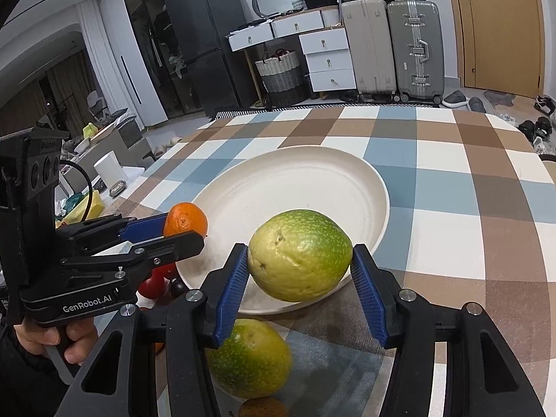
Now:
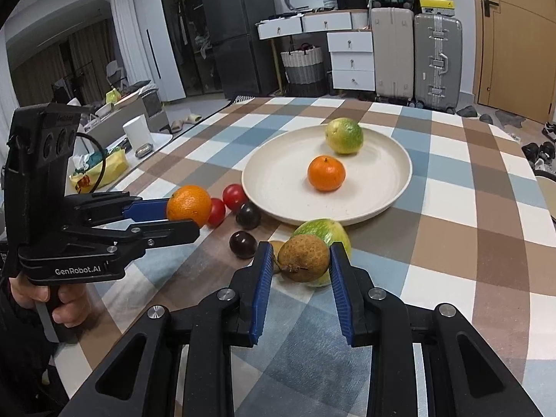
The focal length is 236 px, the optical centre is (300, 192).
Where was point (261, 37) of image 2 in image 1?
[233, 49]
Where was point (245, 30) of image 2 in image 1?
[217, 44]
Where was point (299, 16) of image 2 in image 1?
[269, 22]
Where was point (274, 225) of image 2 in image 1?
hidden
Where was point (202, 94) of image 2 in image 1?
[184, 114]
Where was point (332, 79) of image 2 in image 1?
[310, 82]
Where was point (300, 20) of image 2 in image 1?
[270, 26]
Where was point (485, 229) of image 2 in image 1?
[496, 277]
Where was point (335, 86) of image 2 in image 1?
[315, 89]
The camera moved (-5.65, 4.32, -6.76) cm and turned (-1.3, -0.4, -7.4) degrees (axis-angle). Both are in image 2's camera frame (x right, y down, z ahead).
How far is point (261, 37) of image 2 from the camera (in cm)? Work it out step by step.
In image 1: (233, 49)
Lens distortion: too large to triangulate
Estimated depth ~ 182.3 cm
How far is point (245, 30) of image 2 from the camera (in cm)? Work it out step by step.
In image 1: (217, 44)
Lens distortion: too large to triangulate
Estimated depth ~ 176.5 cm
